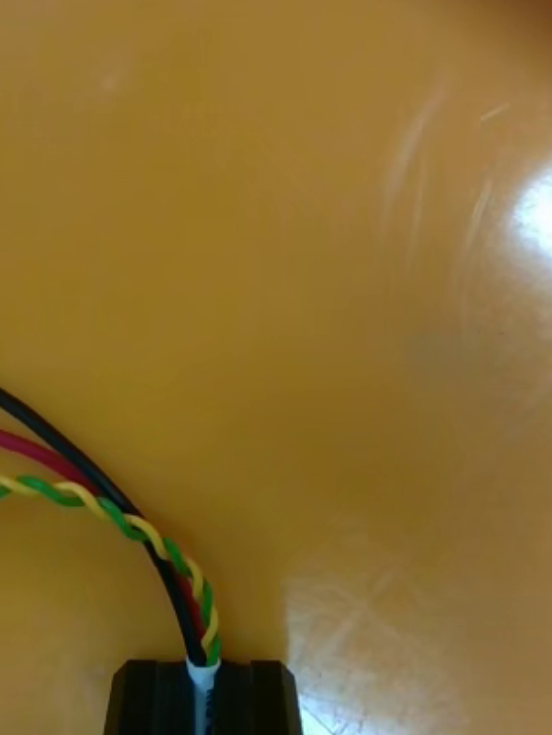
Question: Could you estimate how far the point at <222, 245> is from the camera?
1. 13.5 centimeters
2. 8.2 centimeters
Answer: 2.

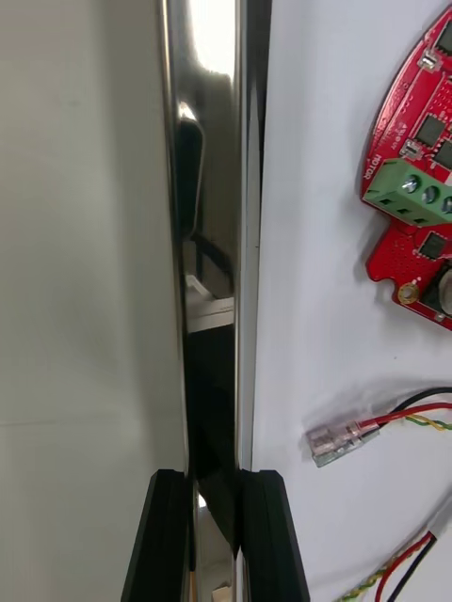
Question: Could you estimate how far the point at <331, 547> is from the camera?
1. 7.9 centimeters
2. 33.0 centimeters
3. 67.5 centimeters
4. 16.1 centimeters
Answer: 4.

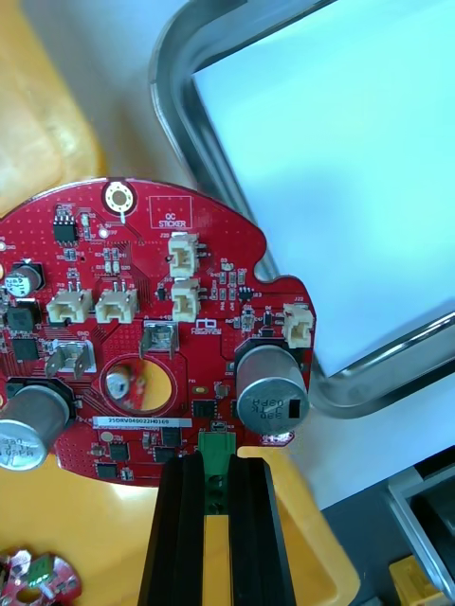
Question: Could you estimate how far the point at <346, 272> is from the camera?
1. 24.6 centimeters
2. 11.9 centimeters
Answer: 1.

